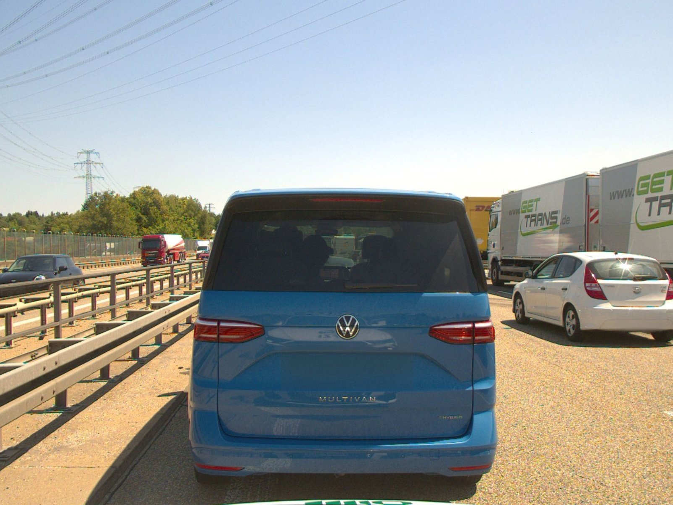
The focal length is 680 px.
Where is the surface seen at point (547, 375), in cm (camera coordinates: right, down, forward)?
(259, 144, 841)

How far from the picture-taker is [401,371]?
12.4 ft

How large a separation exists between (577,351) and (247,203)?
315 inches

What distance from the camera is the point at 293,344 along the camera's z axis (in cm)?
377

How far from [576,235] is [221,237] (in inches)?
726

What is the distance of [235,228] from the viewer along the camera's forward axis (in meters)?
3.90

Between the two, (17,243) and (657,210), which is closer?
(657,210)

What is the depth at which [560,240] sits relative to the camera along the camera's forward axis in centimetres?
2190

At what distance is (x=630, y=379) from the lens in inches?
322

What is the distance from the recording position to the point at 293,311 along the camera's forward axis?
148 inches

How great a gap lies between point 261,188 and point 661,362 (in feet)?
24.6

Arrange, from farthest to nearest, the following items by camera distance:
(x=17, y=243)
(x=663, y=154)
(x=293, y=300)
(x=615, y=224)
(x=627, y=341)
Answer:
1. (x=17, y=243)
2. (x=615, y=224)
3. (x=663, y=154)
4. (x=627, y=341)
5. (x=293, y=300)

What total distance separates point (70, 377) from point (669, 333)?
32.9 ft

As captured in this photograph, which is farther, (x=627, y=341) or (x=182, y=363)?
(x=627, y=341)

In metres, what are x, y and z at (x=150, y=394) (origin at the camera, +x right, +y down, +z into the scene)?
(-1.84, 1.34, 6.69)

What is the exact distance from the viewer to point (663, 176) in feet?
51.1

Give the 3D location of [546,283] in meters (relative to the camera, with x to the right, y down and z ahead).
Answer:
(3.99, 0.56, 13.00)

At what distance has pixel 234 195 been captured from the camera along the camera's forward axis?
407 centimetres

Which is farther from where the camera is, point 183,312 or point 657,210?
point 657,210

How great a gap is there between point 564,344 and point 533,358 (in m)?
1.80

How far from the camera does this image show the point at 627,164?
17.4 meters

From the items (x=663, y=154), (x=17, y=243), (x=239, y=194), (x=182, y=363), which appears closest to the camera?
(x=239, y=194)

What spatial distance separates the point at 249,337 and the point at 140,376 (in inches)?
167
